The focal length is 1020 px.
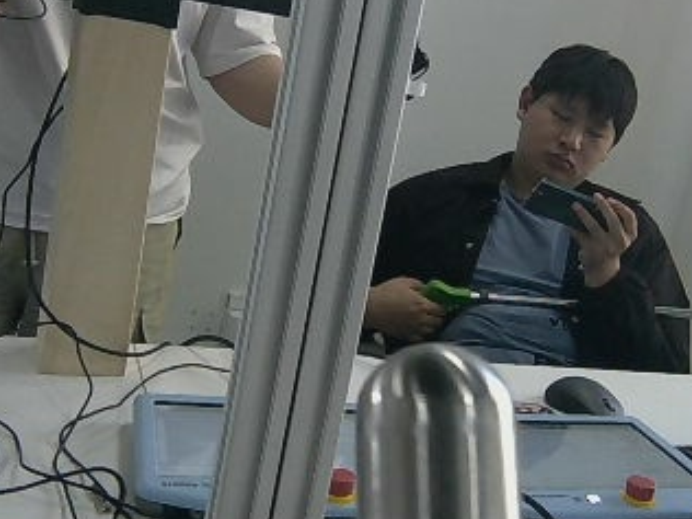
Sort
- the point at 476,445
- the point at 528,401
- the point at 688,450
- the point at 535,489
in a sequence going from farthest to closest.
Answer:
the point at 528,401
the point at 688,450
the point at 535,489
the point at 476,445

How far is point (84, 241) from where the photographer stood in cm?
111.5

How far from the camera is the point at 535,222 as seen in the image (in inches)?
67.73

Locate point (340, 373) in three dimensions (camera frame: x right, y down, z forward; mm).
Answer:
(-3, 62, 557)

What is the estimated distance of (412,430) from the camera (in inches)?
5.14

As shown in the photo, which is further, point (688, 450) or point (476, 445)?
point (688, 450)

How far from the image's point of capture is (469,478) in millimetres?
129

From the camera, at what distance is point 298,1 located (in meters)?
0.504

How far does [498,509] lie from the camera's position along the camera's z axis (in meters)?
0.130

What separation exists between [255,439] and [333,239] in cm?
11.9

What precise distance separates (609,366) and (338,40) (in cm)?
127.3

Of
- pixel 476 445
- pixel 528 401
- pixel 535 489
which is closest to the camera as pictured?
pixel 476 445

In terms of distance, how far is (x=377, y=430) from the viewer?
134mm

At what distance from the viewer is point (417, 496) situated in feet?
0.421

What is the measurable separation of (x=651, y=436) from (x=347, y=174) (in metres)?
0.770

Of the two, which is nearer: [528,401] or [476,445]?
[476,445]

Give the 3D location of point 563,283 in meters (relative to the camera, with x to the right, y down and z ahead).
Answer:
(0.373, 0.041, 1.733)

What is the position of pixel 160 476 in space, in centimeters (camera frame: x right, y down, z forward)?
(-16.1, 18.9, 90.0)

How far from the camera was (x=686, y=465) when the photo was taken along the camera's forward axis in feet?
3.624

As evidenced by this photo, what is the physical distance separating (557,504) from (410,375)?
880mm

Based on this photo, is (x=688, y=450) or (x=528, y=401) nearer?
(x=688, y=450)

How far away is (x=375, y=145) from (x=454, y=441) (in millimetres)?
403

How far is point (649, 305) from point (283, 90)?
1.266m
